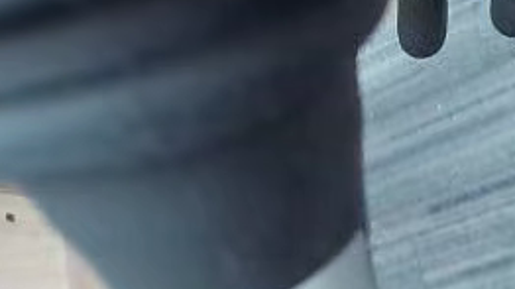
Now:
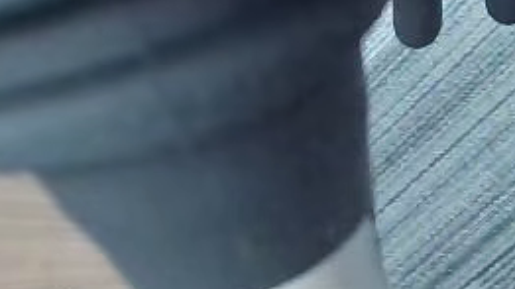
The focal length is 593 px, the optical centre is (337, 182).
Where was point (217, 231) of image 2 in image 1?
on the gripper
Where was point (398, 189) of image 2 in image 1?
out of view
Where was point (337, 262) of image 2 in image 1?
on the gripper
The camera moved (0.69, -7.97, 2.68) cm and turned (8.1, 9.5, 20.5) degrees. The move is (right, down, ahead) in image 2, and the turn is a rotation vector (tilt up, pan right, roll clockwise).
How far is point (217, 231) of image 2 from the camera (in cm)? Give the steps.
Same point in image 1: it moves with the camera, so can't triangulate
Estimated depth ≈ 6.6 cm
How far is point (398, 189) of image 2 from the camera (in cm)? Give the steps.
Same point in image 1: out of view, so can't triangulate
Estimated depth ≈ 60.9 cm
